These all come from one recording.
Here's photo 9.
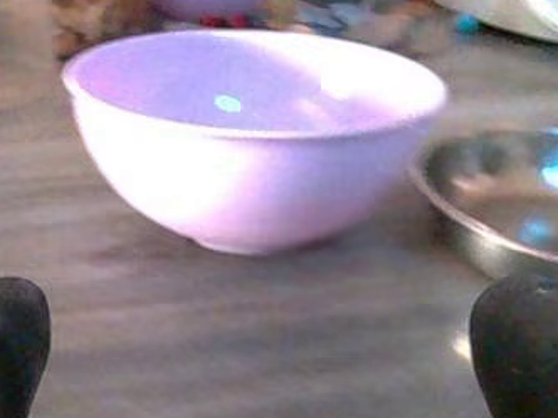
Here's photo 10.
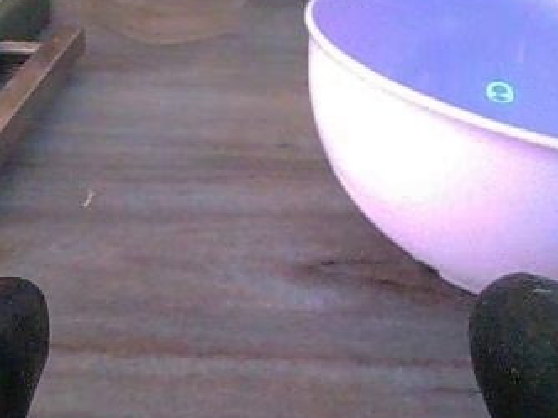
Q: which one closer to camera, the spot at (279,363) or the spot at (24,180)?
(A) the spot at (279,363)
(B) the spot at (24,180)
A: (A) the spot at (279,363)
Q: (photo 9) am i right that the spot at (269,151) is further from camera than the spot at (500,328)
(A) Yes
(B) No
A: (A) Yes
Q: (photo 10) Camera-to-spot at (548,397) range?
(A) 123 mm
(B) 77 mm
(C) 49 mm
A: (B) 77 mm
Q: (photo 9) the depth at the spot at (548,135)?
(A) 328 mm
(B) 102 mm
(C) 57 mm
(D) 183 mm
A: (A) 328 mm
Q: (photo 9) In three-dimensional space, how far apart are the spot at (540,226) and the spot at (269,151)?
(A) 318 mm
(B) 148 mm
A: (B) 148 mm
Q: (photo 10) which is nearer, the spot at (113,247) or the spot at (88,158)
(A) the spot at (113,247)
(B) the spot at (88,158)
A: (A) the spot at (113,247)
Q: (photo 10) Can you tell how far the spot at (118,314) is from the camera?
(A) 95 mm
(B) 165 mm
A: (B) 165 mm
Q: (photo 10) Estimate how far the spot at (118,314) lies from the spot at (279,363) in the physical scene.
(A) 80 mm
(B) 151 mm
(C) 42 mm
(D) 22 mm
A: (C) 42 mm
